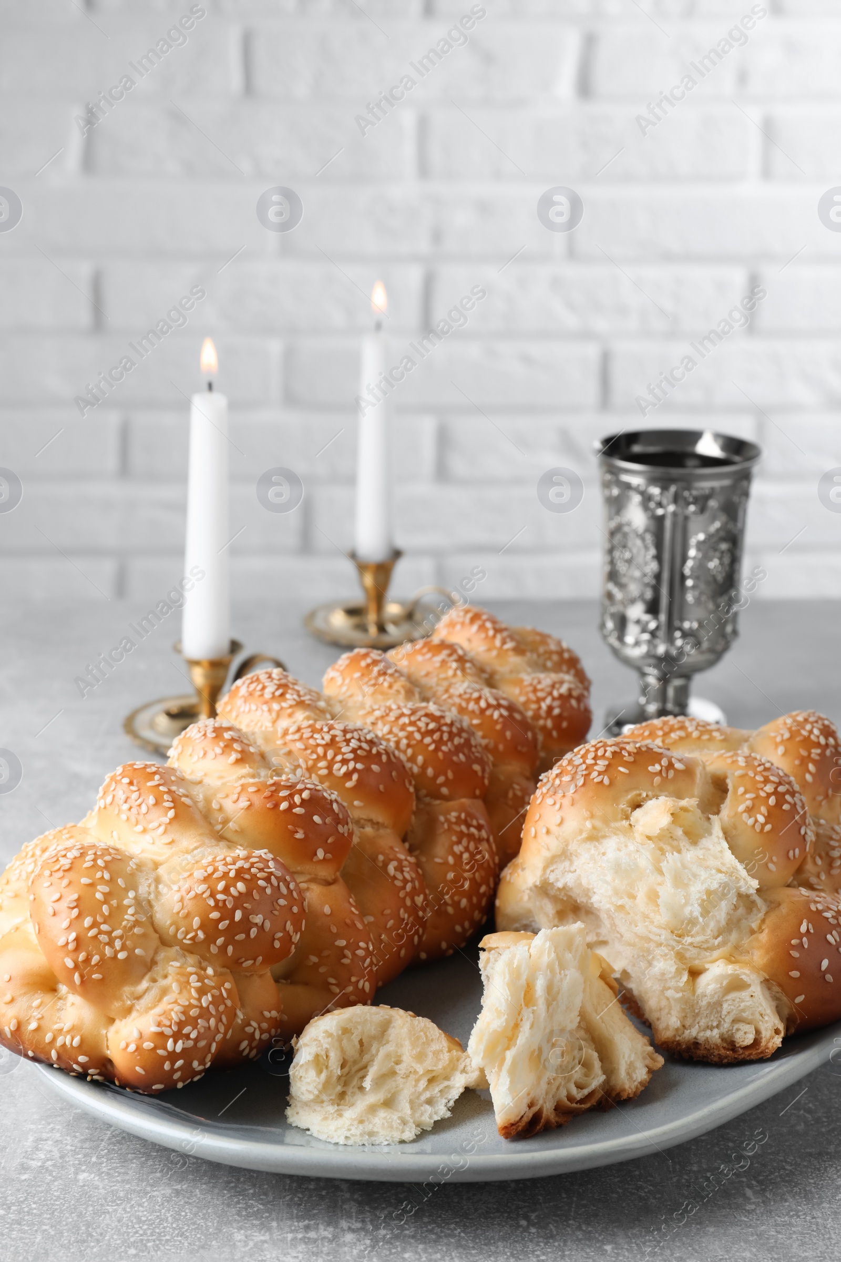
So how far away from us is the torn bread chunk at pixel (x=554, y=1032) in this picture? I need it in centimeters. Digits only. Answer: 69.2
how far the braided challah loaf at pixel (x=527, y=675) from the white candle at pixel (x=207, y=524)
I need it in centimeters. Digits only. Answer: 17.6
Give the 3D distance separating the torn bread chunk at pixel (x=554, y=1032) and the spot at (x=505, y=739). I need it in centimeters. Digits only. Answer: 18.0
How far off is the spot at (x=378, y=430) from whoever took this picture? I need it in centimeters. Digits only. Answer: 109.8
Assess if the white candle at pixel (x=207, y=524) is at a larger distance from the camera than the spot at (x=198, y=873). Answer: yes
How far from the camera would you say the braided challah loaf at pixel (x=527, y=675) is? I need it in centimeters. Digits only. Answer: 89.4
